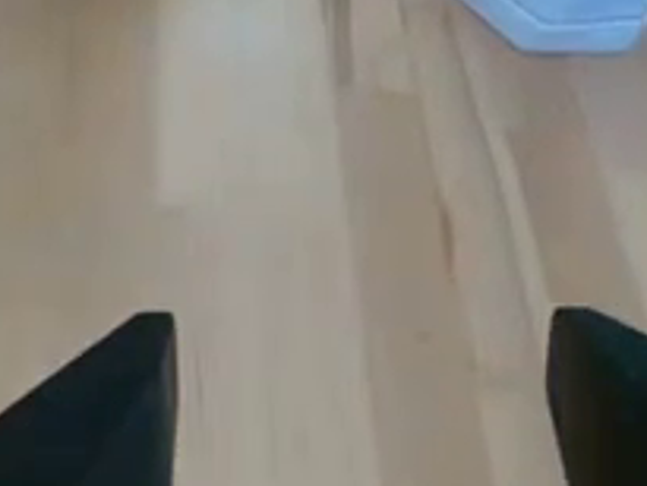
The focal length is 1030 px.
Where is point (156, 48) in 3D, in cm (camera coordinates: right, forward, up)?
(-9.3, 56.0, 10.8)

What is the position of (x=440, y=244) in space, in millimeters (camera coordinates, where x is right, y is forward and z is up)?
(57, 510, 0)

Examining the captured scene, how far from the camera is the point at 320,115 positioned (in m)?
0.550

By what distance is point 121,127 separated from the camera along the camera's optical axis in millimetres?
523

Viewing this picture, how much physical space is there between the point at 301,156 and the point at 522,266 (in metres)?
0.125

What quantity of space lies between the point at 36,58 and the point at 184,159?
0.104 meters

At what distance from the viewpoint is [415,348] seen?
474 mm

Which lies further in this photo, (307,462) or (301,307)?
(301,307)

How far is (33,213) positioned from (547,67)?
0.305 metres

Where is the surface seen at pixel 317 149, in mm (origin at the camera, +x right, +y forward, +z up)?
(-4, 534, 49)

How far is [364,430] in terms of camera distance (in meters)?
0.445

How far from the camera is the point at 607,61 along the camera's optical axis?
24.02 inches

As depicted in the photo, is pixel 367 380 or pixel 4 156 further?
pixel 4 156

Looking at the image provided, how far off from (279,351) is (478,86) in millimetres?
211

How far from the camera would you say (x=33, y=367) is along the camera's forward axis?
438 mm

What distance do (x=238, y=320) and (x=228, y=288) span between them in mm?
17

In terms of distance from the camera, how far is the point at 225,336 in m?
0.461

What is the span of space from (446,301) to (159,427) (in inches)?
16.06

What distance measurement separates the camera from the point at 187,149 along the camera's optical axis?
1.709 ft

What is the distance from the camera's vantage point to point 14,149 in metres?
0.503
